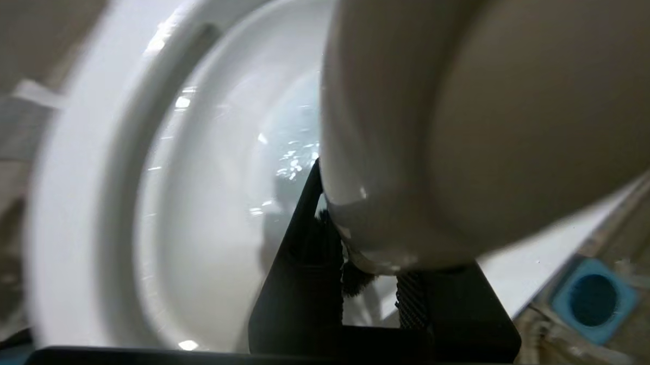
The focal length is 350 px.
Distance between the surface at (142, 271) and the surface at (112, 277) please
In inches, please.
1.2 in or so.
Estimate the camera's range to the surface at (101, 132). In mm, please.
Looks like 249 mm.
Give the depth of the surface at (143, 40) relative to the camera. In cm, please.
That's 24.9 cm.
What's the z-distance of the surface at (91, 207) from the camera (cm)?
Its depth is about 25.0 cm.
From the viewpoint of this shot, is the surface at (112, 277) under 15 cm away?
no
